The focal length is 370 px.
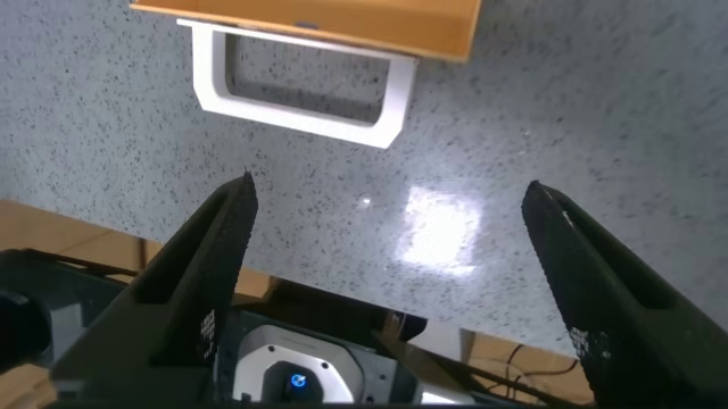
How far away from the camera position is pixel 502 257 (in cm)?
27.2

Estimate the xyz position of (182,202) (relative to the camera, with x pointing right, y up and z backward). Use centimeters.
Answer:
(-15.8, 0.5, -32.6)

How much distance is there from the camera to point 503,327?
28.9 cm

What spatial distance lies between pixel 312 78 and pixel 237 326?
29.0cm

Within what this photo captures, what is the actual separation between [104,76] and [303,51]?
0.587 feet

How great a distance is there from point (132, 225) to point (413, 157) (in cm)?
27.2

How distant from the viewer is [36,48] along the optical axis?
312 millimetres

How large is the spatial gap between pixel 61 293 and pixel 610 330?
543mm

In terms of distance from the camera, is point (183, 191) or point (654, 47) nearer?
point (654, 47)

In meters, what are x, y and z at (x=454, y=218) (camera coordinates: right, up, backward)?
(0.069, -0.007, -0.272)

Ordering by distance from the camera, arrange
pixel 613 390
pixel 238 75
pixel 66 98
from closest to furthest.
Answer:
pixel 613 390 → pixel 238 75 → pixel 66 98

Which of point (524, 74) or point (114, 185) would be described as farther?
point (114, 185)

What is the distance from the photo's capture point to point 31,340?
0.432 metres

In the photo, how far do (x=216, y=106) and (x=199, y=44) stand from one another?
0.040m

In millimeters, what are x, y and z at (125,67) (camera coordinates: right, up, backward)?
(-192, 115, -298)

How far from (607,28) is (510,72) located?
2.25 inches

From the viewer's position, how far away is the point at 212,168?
0.308 metres

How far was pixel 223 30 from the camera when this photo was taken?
222mm

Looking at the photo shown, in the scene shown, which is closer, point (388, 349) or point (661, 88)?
point (661, 88)

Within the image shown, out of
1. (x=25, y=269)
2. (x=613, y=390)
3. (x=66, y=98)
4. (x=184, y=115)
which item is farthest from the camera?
(x=25, y=269)

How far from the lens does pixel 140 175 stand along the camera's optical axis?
0.327 m

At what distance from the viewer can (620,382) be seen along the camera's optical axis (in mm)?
76

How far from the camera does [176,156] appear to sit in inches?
12.29
